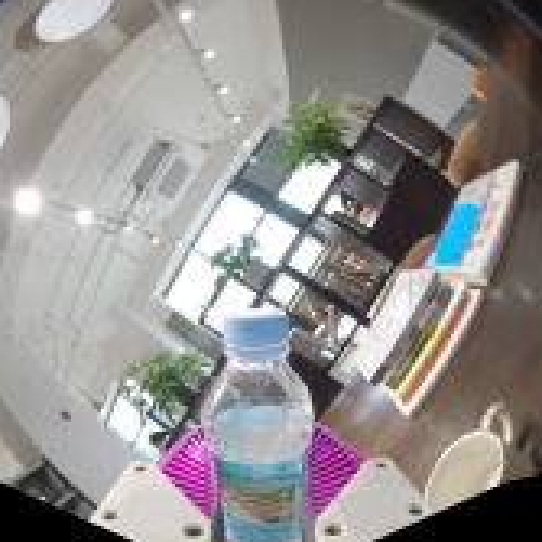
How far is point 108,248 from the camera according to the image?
4355 mm

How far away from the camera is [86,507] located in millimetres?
1381

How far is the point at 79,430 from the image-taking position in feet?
7.146

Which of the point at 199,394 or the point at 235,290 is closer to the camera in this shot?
the point at 199,394

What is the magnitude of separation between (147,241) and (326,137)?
16.236 ft

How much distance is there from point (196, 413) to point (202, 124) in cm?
509.0

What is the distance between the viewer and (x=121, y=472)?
2021 millimetres

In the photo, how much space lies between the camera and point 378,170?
5.338 meters

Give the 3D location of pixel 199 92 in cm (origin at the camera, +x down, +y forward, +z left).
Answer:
(-320.8, 415.7, 117.6)

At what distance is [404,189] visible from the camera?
1.544 m

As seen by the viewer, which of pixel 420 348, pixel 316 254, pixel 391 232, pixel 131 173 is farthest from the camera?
pixel 316 254

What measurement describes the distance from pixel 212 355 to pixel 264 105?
19.411ft

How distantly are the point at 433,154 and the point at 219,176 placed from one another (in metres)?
4.922

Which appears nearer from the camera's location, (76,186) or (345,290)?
(345,290)

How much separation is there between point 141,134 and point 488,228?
4.532 metres

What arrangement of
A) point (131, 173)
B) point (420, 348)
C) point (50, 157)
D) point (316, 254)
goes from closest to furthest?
1. point (420, 348)
2. point (50, 157)
3. point (131, 173)
4. point (316, 254)

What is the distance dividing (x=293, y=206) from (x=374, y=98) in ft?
10.411

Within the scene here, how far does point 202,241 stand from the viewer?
645.0 cm

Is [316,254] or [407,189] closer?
[407,189]

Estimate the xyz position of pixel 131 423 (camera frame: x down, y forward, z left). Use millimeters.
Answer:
(3817, 5851, 3569)

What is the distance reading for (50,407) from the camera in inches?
84.78

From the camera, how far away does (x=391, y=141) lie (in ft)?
5.360

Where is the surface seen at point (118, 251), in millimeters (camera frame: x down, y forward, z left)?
(-447, 4862, 2881)
